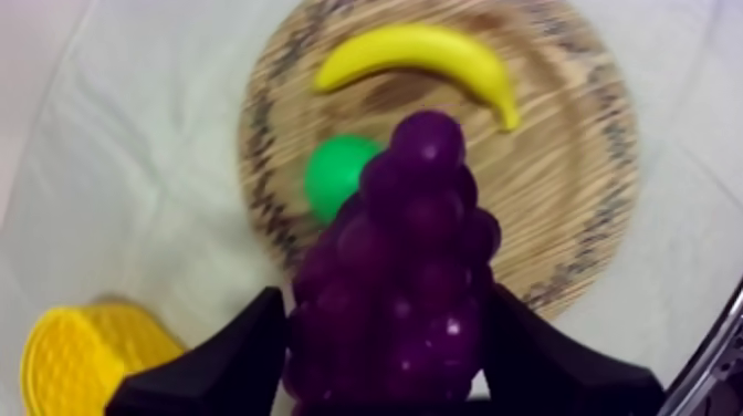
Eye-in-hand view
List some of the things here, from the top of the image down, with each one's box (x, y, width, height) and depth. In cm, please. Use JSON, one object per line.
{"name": "round wooden plate", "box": [239, 0, 398, 318], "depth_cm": 31.5}
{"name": "yellow banana", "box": [314, 23, 207, 108], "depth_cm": 28.7}
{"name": "green ball", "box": [304, 134, 79, 91], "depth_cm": 28.1}
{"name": "yellow plastic cup", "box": [21, 303, 164, 113], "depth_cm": 37.0}

